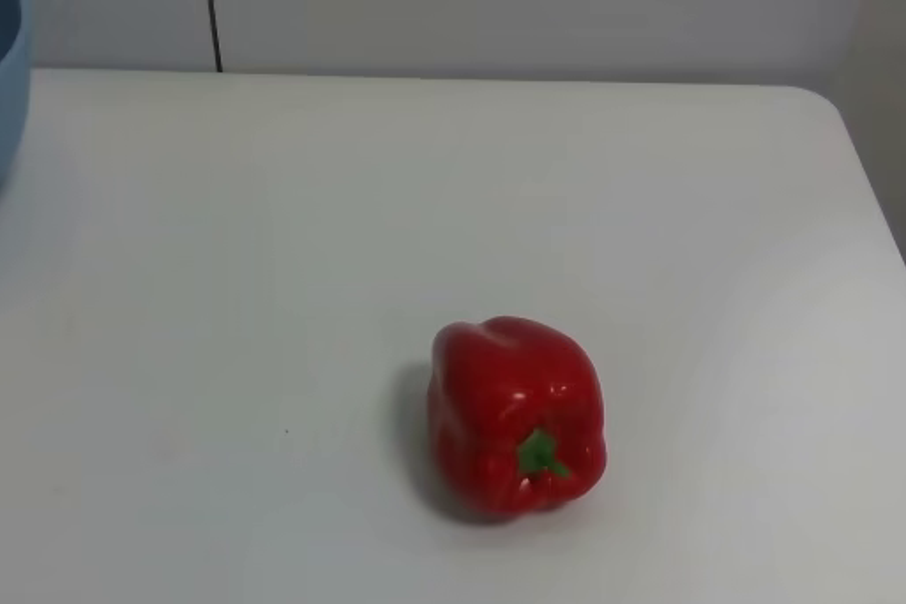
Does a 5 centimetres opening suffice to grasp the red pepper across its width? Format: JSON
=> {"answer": false}
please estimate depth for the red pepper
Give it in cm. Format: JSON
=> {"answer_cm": 42.0}
